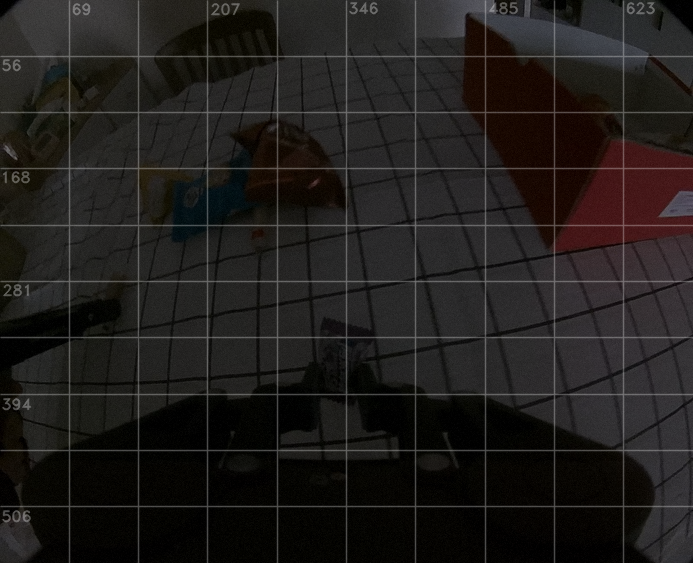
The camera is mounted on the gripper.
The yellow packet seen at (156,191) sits 27 centimetres from the camera.
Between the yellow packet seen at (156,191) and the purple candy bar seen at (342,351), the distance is 25 centimetres.
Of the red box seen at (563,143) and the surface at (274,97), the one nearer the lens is the red box seen at (563,143).
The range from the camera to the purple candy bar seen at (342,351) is 14 centimetres.
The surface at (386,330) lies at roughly 19 centimetres from the camera.
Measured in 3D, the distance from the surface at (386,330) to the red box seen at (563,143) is 16 centimetres.
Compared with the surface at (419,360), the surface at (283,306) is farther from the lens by 3 centimetres.
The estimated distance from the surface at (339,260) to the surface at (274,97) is 27 centimetres.
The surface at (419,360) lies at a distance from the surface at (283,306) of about 10 centimetres.
